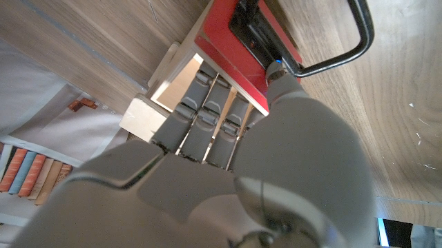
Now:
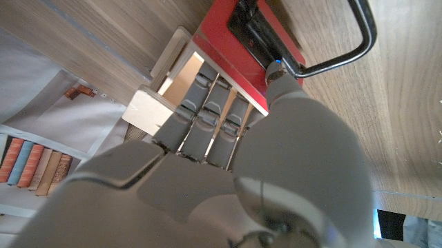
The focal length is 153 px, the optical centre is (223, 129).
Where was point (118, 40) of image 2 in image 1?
[118, 56]
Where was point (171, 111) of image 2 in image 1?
[165, 117]
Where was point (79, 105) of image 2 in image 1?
[82, 116]
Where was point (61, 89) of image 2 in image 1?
[65, 101]
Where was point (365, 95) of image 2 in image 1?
[343, 100]
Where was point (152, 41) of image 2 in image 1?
[149, 56]
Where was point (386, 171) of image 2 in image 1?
[377, 175]
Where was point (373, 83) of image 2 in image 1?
[348, 89]
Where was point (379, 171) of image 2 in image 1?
[371, 176]
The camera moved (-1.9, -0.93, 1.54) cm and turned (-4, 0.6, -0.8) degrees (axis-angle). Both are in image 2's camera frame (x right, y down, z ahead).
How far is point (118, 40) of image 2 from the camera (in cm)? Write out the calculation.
Same point in image 1: (118, 56)
Lens distortion: small, but non-square pixels can throw off triangulation
Depth by eye ≈ 27.6 cm
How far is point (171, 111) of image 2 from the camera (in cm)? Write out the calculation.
Same point in image 1: (165, 117)
Lens distortion: small
Without the rotation = (165, 117) rotated by (4, -0.6, 0.8) degrees = (163, 105)
Disparity in x = 163 - 171 = -8 px, too small to triangulate
Depth by eye ≈ 18.5 cm
